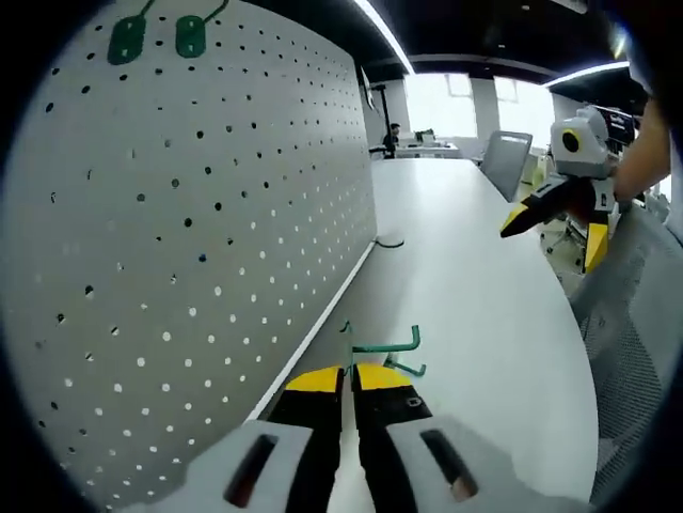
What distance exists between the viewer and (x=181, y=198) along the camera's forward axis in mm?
106

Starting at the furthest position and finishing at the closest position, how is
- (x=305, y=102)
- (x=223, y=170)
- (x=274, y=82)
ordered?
1. (x=305, y=102)
2. (x=274, y=82)
3. (x=223, y=170)

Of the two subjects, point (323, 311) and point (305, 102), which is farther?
point (323, 311)

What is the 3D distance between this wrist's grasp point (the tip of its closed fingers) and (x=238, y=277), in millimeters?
91

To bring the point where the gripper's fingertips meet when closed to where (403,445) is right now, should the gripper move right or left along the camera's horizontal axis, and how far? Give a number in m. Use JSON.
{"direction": "right", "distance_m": 0.019}

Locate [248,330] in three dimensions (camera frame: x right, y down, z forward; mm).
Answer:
(-79, 57, 167)

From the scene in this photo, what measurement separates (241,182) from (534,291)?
1.260ft

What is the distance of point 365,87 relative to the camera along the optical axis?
4.851ft

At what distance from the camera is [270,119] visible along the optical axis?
0.160 meters

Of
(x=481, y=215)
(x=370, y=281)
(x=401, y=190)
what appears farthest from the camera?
(x=401, y=190)

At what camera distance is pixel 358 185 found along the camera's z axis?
0.346 meters

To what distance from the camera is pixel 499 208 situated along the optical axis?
0.527 m

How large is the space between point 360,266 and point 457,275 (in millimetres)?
161

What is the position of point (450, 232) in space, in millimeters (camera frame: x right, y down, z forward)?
(227, -61, 441)

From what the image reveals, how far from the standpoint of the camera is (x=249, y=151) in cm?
14.8

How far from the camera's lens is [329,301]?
0.295 metres

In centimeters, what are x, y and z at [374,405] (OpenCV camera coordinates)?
(1.0, 5.0, 6.6)

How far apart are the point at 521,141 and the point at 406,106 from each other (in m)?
4.665

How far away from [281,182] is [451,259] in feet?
0.988

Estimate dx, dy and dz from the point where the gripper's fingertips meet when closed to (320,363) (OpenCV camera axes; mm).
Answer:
(-23, 60, 100)

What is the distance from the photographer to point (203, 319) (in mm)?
128

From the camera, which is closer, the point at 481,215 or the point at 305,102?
the point at 305,102

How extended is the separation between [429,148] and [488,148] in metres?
2.281

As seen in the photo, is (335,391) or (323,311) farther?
(323,311)

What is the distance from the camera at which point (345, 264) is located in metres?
0.329

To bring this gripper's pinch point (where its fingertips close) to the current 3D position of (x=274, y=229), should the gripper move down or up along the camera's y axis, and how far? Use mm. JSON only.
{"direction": "up", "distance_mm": 78}

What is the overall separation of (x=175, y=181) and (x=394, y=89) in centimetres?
575.8
